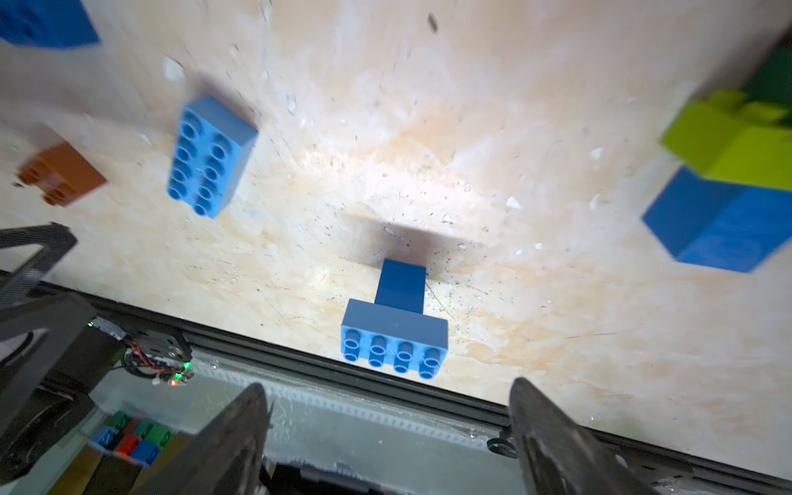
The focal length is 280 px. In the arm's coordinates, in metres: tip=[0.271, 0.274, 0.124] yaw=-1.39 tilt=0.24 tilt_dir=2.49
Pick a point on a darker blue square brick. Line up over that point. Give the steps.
Darker blue square brick: pixel (402, 286)
Spot straight below the gripper: (418, 221)
Offset right in the picture ≈ -0.006 m
Offset up in the picture ≈ -0.040 m
Picture right, in the arm's axes = (cos(yaw), sin(yaw)) = (cos(-1.39), sin(-1.39)) = (0.180, -0.984)
Picture up, in the arm's axes = (-sin(yaw), cos(yaw)) = (0.984, 0.180)
Move = offset right × picture right + offset up × picture up = -0.006 × (0.180, -0.984) + (-0.040) × (0.984, 0.180) = (-0.040, -0.001) m
Target = tip + move = (0.271, 0.274) + (-0.040, -0.001) = (0.231, 0.273) m
Length of the move = √((-0.040)² + (-0.001)²) = 0.040 m
Lined up before the move (within 0.02 m)? 0.040 ≥ 0.02, so no
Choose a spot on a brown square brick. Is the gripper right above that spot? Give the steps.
Brown square brick: pixel (60, 174)
Spot straight below the gripper: (418, 221)
Offset right in the picture ≈ -0.238 m
Offset up in the picture ≈ 0.020 m
Picture right, in the arm's axes = (cos(yaw), sin(yaw)) = (cos(-1.39), sin(-1.39)) = (0.180, -0.984)
Picture up, in the arm's axes = (-sin(yaw), cos(yaw)) = (0.984, 0.180)
Move = offset right × picture right + offset up × picture up = -0.238 × (0.180, -0.984) + 0.020 × (0.984, 0.180) = (-0.023, 0.238) m
Target = tip + move = (0.271, 0.274) + (-0.023, 0.238) = (0.248, 0.512) m
Length of the move = √((-0.023)² + 0.238²) = 0.239 m
Lined up (within 0.02 m)? 0.239 ≥ 0.02, so no
